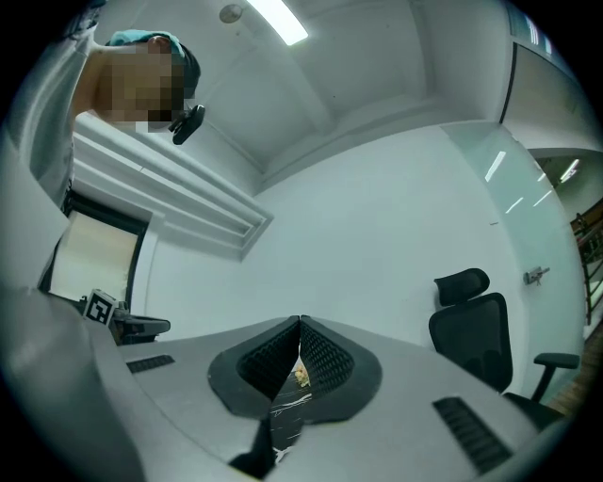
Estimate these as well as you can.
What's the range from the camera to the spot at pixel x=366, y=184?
Its depth is about 1.093 metres.

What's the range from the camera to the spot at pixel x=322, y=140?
Its depth is about 1.755 metres.

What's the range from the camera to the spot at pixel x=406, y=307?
Its depth is about 0.702 metres.

